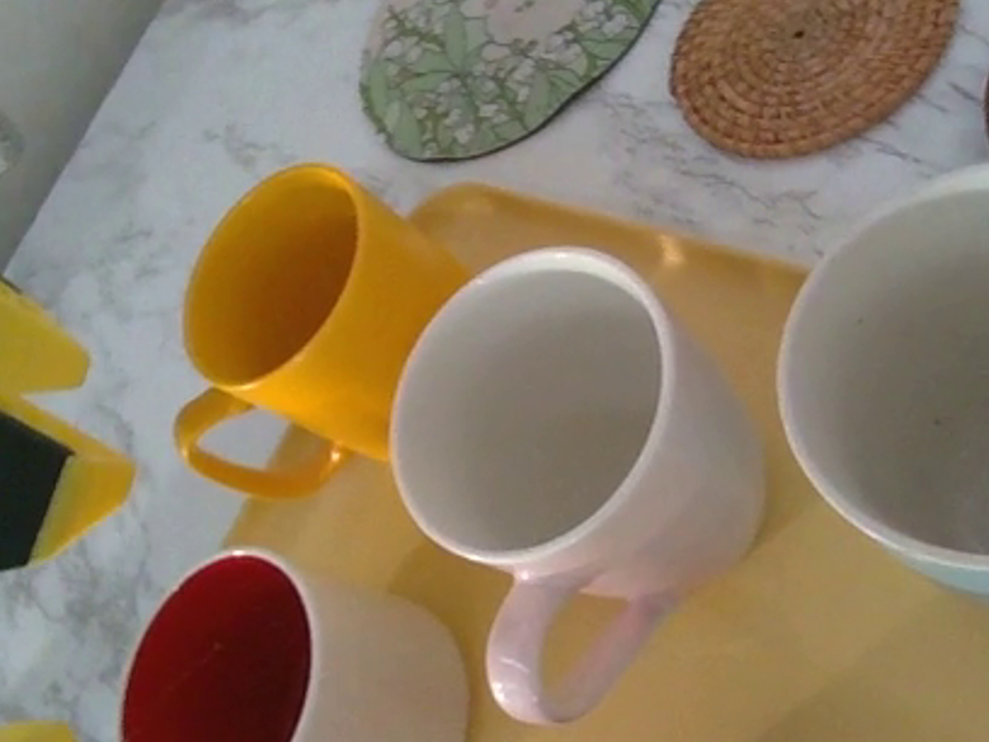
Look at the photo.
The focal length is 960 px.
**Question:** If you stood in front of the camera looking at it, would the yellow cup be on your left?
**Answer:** No.

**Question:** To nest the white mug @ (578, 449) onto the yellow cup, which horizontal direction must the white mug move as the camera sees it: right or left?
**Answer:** Left.

